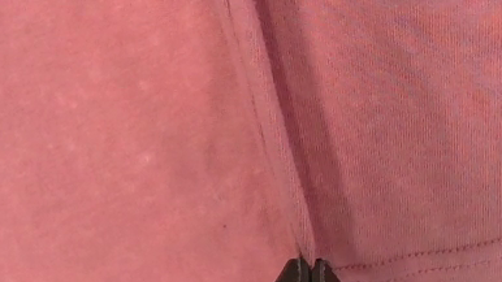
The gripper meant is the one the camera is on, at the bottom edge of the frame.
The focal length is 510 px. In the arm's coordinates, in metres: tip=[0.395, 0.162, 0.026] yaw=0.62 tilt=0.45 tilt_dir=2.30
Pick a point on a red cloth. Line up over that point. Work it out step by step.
Red cloth: at (444, 92)
Going straight down, the gripper lands at: (312, 254)
Gap right in the image: about 0.035 m
Gap up in the image: about 0.050 m
Image right, in the arm's axes = (cos(yaw), sin(yaw)) = (cos(0.62), sin(0.62)) = (0.814, 0.581)
Image up, in the arm's axes = (-sin(yaw), cos(yaw)) = (-0.581, 0.814)
Move = gap right * image right + gap up * image up = 0.035 * (0.814, 0.581) + 0.050 * (-0.581, 0.814) = (-0.001, 0.061) m
Goal = tip + move = (0.395, 0.162) + (-0.001, 0.061) = (0.394, 0.223) m
Distance to move = sqrt((-0.001)^2 + 0.061^2) = 0.061 m
Lined up already (within 0.02 m)? 0.061 >= 0.02, so no
